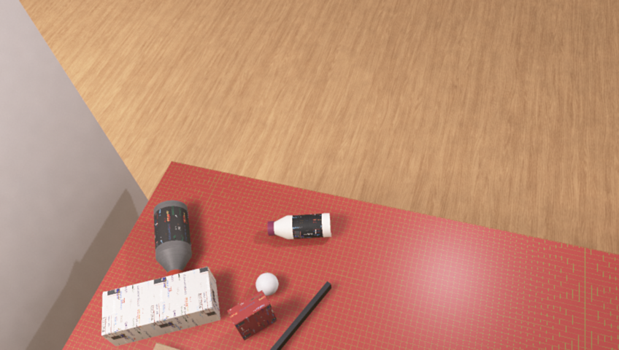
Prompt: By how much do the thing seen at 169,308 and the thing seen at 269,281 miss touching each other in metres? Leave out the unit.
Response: 0.078

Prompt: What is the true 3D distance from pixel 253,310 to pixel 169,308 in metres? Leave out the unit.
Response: 0.159

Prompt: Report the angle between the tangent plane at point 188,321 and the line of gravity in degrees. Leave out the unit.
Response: 0

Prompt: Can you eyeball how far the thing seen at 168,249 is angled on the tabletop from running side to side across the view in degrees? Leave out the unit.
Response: 77

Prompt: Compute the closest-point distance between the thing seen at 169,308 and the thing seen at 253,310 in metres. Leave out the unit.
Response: 0.035

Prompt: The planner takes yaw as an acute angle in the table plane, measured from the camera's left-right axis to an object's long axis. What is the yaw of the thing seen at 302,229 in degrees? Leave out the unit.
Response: 1

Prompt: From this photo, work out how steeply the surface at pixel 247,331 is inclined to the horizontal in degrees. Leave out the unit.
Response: 90

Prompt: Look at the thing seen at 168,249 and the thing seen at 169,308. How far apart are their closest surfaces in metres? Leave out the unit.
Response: 0.005

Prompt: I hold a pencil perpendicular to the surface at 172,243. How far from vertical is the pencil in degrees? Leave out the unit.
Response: 14

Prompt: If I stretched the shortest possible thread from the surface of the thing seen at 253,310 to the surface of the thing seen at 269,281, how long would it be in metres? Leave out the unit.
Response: 0.016

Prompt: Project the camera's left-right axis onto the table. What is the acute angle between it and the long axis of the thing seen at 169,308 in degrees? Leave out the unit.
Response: 13

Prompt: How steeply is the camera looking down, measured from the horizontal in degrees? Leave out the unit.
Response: 54

